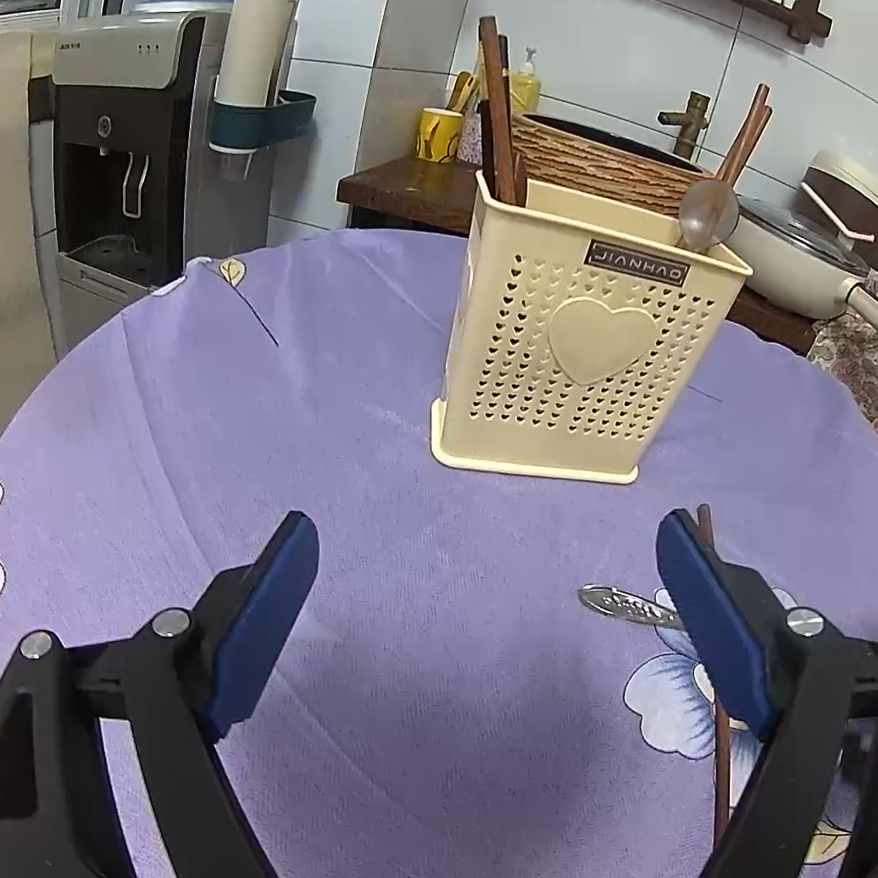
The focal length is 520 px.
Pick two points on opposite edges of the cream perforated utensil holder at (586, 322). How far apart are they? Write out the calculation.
Physical size ~ 16.7 cm
Edges: (565, 477), (618, 203)
Size in pixels = sqrt((618 - 565)**2 + (477 - 203)**2) = 279 px
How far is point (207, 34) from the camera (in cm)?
50.7
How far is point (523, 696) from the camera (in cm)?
19.0
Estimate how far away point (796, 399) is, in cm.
46.0
